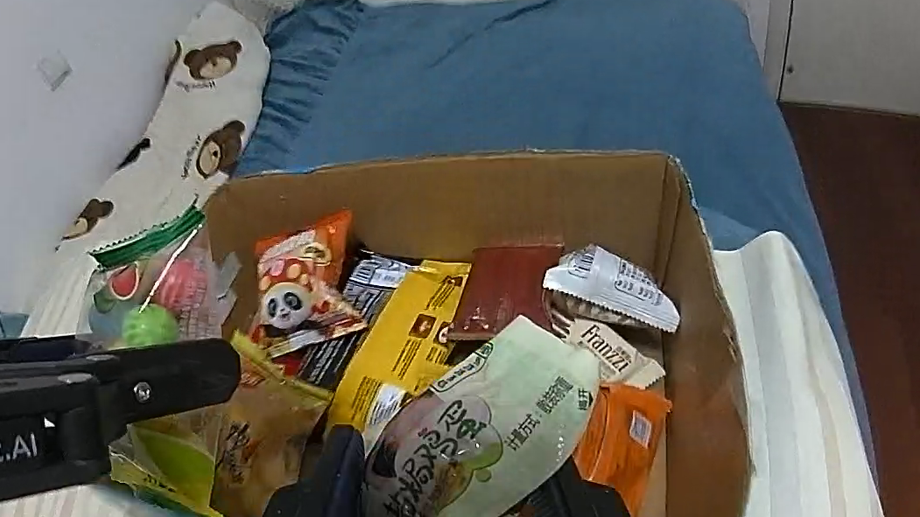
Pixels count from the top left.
Is the small packet at (595, 285) narrower than 2 centimeters or not? Answer in JSON. -> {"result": false}
To get to the small packet at (595, 285), what vertical direction in the photo does the cardboard box at (624, 202) need to move in? Answer in JSON. -> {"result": "down"}
Where the dark red packet at (508, 273) currently is, that's where the small packet at (595, 285) should go; what's the move in the camera's left/right, up/down and forward/back directions? Answer in centimeters. Positive means right and down and forward. Answer in JSON. -> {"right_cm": -4.6, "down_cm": -0.9, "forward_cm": 5.0}
